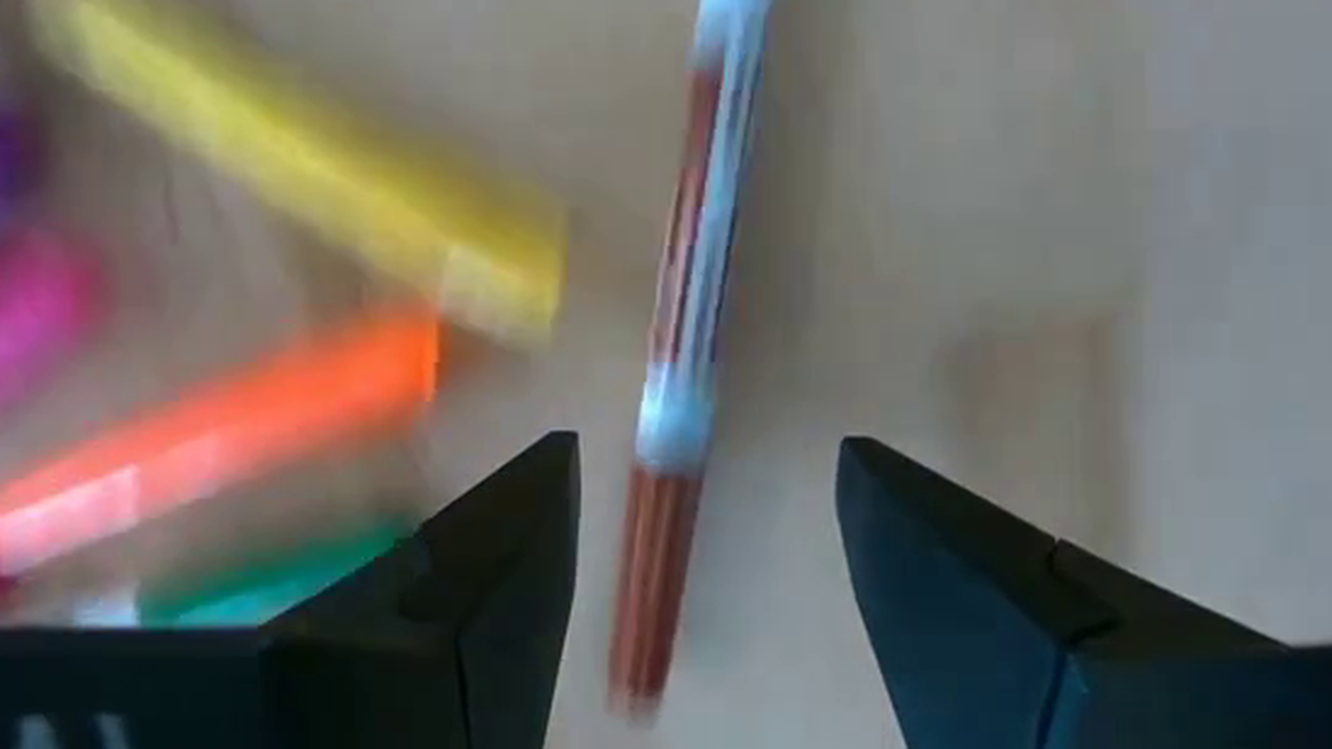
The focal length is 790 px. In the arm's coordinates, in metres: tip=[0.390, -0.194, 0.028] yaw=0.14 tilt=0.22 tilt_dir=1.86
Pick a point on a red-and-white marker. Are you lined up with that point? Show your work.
Red-and-white marker: at (684, 385)
Spot straight below the gripper: (720, 449)
Gap right in the image: about -0.006 m
Gap up in the image: about 0.010 m
Image right, in the arm's axes = (cos(yaw), sin(yaw)) = (cos(0.14), sin(0.14)) = (0.990, 0.140)
Image up, in the arm's axes = (-sin(yaw), cos(yaw)) = (-0.140, 0.990)
Move = gap right * image right + gap up * image up = -0.006 * (0.990, 0.140) + 0.010 * (-0.140, 0.990) = (-0.007, 0.009) m
New position = tip + move = (0.390, -0.194) + (-0.007, 0.009) = (0.383, -0.185) m
Distance to move = sqrt((-0.007)^2 + 0.009^2) = 0.011 m
Lined up (within 0.02 m)? 0.011 < 0.02, so yes
